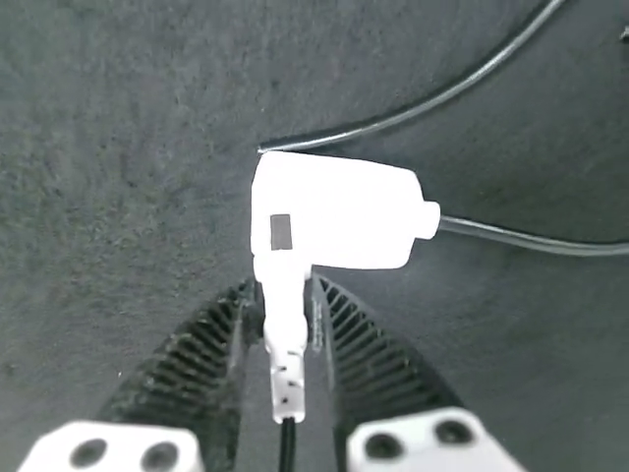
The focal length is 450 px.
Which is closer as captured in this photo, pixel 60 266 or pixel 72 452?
pixel 72 452

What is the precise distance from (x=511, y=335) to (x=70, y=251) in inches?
6.63

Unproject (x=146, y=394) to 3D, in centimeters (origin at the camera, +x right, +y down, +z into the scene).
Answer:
(-3.1, 3.2, 8.6)

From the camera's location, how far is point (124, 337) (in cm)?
18.3

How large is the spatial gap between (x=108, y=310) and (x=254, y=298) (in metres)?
0.09

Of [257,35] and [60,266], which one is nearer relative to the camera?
[257,35]

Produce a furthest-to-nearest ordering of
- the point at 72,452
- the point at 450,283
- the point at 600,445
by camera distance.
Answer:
the point at 600,445, the point at 450,283, the point at 72,452

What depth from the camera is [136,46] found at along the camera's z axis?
130 millimetres

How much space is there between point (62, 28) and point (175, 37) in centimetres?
3.3

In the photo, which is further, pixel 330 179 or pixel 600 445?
pixel 600 445

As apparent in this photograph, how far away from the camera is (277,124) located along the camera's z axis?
13.8 cm

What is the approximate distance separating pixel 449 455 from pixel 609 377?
14.8 centimetres

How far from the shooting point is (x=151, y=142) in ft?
0.47

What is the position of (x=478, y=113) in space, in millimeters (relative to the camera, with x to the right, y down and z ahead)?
(50, -35, 134)

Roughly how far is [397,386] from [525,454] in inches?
6.18

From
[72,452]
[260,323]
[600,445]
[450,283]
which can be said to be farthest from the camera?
[600,445]

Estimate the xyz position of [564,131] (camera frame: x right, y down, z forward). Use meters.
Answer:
(0.077, -0.030, 0.135)

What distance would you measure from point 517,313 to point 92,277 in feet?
0.52

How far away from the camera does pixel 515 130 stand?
0.444 ft

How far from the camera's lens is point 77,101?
5.45 inches

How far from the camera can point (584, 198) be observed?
144 millimetres

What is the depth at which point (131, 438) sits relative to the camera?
7.5 cm

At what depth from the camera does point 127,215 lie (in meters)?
0.16
